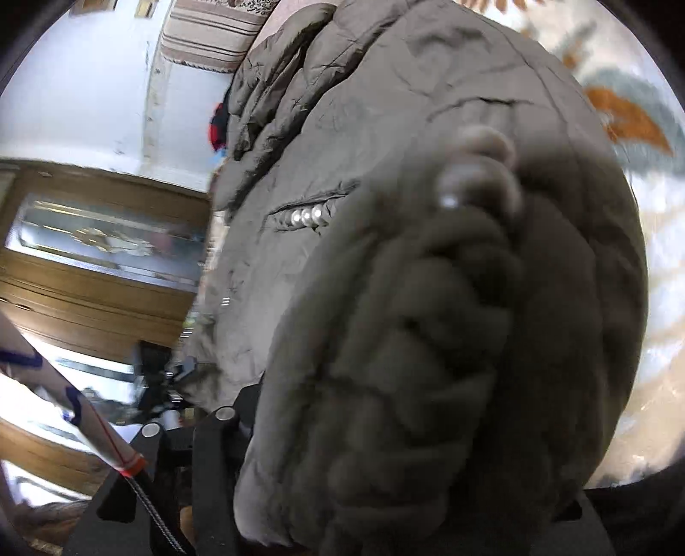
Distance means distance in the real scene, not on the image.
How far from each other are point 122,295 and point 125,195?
0.569 meters

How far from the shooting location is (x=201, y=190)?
1275 mm

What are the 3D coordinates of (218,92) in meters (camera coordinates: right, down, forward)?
(-0.487, -0.824, 0.747)

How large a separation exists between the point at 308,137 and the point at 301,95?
71mm

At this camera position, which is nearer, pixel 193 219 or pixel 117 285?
pixel 117 285

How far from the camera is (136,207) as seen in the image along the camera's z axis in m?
1.067

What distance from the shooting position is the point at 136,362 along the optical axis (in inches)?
11.14

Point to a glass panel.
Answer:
(99, 239)

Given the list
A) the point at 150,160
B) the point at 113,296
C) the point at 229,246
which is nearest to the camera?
the point at 229,246

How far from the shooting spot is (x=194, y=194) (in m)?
1.255

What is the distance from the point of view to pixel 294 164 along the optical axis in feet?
0.758

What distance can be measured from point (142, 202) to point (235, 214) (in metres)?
1.194

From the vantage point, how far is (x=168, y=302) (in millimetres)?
1127

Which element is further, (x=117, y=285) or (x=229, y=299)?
(x=117, y=285)

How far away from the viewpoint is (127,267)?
3.322 ft

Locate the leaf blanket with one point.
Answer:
(633, 128)

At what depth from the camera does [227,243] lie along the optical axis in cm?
42.1

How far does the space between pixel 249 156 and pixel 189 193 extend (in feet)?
4.008

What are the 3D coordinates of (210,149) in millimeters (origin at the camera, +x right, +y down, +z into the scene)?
(-650, -737, 1073)
